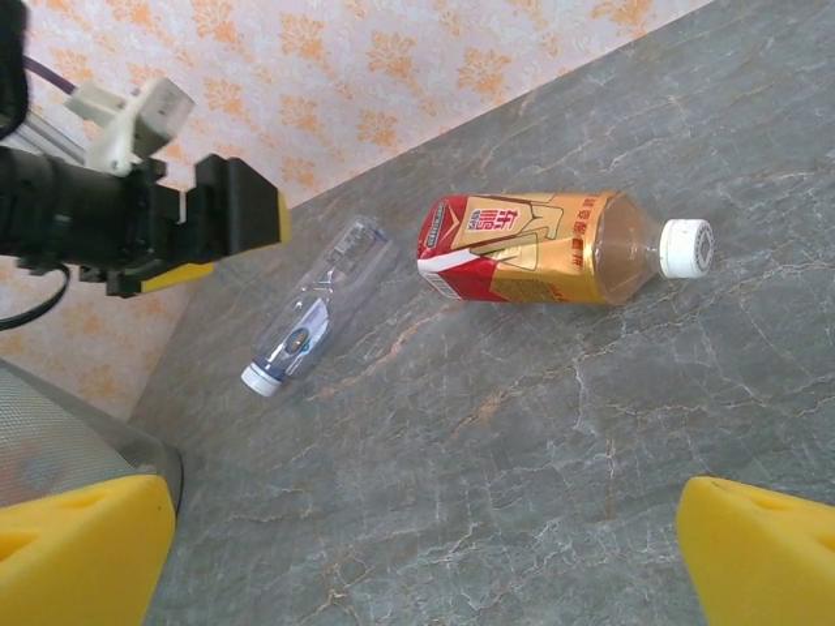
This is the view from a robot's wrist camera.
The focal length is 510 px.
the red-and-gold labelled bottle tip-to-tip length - 7 inches.
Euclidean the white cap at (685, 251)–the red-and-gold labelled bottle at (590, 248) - 2 inches.
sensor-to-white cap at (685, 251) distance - 10 inches.
